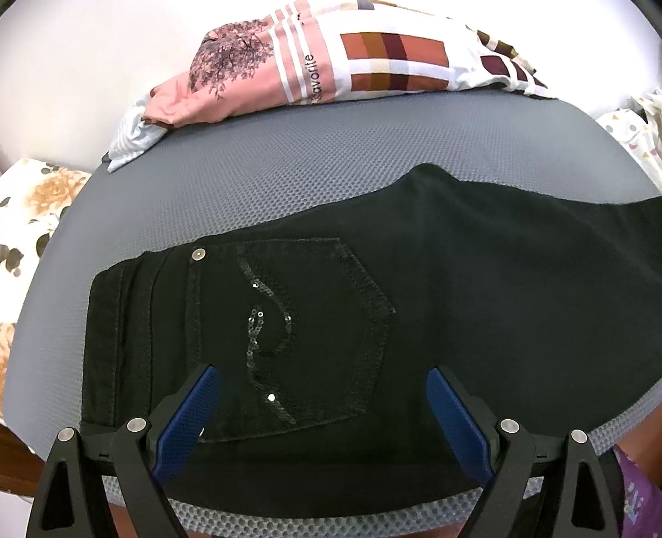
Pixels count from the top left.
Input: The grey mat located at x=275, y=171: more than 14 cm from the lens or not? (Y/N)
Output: Y.
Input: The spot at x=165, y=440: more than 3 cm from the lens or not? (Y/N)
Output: Y.
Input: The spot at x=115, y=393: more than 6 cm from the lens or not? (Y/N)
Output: Y.
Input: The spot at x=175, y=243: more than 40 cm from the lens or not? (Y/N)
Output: N.
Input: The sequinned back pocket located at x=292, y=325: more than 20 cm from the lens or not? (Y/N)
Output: N.
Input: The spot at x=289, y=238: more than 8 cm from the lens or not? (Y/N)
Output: Y.
